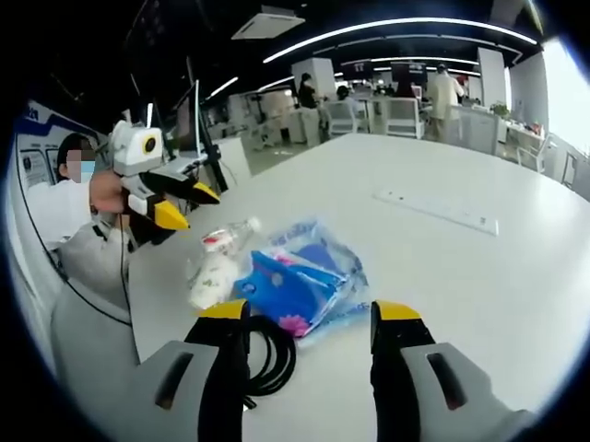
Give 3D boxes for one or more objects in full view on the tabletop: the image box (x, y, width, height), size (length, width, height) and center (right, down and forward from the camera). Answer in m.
1. blue plastic package: [234, 220, 137, 125]; [0.201, 0.171, 0.050]; [0.015, 0.066, 0.262] m

